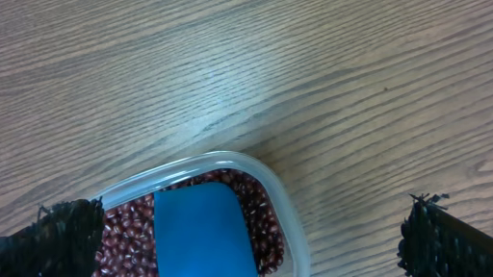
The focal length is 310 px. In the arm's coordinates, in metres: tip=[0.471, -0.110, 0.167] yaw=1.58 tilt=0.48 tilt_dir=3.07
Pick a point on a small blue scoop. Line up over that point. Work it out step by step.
Small blue scoop: at (203, 244)
Going straight down, the gripper lands at: (251, 166)
Gap right in the picture ≈ -0.024 m
Gap up in the picture ≈ -0.035 m
Picture right, in the arm's axes = (cos(yaw), sin(yaw)) = (cos(1.58), sin(1.58)) = (-0.009, 1.000)
Picture up, in the arm's axes = (-sin(yaw), cos(yaw)) = (-1.000, -0.009)
Move = gap right * picture right + gap up * picture up = -0.024 * (-0.009, 1.000) + (-0.035) * (-1.000, -0.009) = (0.035, -0.024) m
New position = tip + move = (0.471, -0.110) + (0.035, -0.024) = (0.506, -0.134) m
Distance to move = sqrt(0.035^2 + (-0.024)^2) = 0.042 m
Lined up before the move (within 0.02 m)? 0.042 >= 0.02, so no
